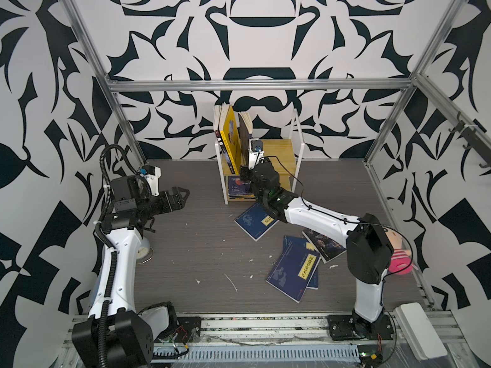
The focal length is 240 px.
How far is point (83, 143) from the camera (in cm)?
84.2
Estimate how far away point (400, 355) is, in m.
0.712
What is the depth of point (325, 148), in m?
1.246
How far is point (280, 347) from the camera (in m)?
0.724
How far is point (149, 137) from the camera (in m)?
1.173
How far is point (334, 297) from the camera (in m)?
0.818
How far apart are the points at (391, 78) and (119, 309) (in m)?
1.155
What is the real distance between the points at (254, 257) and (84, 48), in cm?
96.3
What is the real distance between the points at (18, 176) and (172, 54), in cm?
62.0
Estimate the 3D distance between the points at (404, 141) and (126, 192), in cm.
109.0
